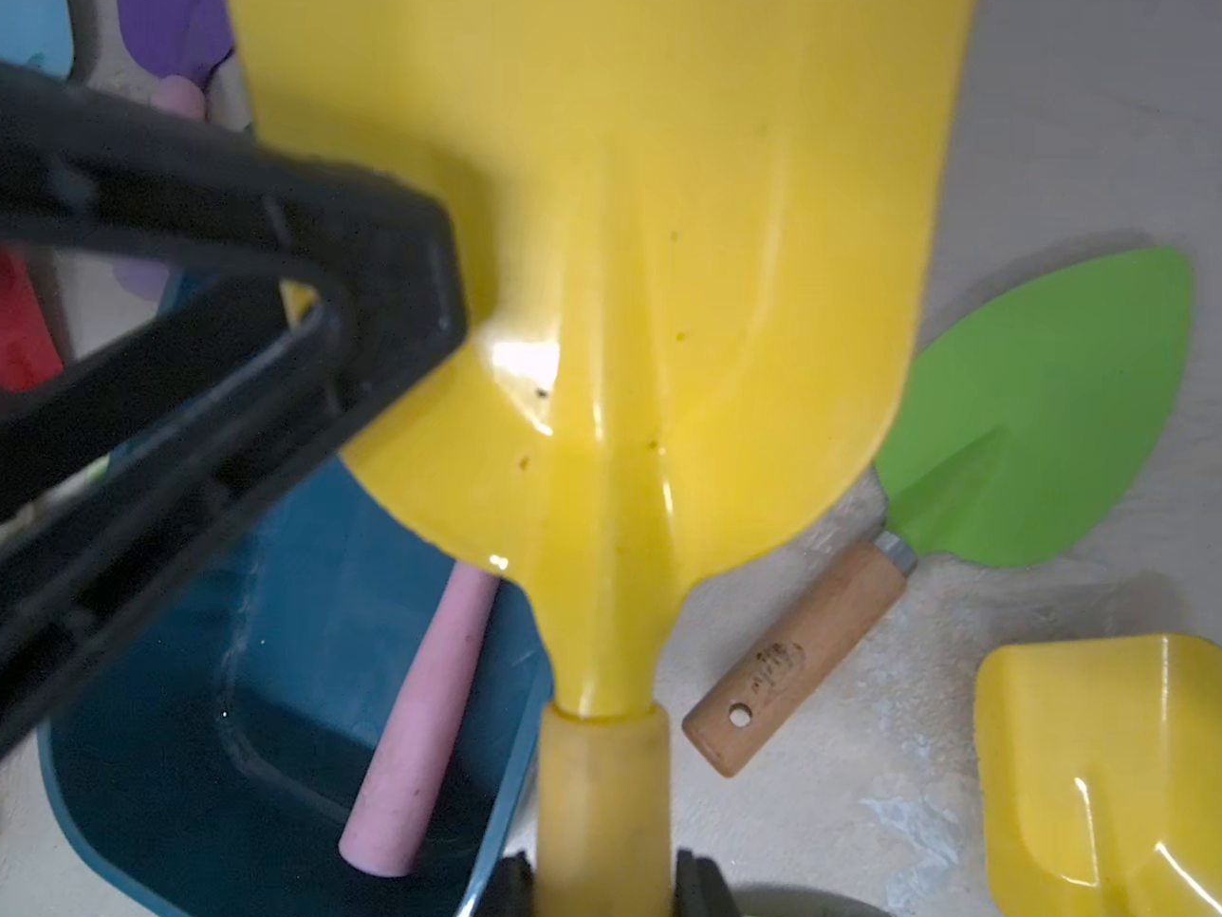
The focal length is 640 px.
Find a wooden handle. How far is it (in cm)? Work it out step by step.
Location: (801, 649)
Edge pixels: (703, 753), (887, 557)
Size in the image = √((887 − 703)² + (753 − 557)²) = 269 px
Actual size ≈ 8.1 cm
Distance = focal length × actual size / size in the image = 640 × 8.1 / 269 = 19.3 cm
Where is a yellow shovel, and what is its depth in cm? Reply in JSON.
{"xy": [1111, 724], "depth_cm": 18.5}
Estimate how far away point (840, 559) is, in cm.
20.8
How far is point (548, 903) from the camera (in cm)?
8.1
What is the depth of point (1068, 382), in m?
0.205
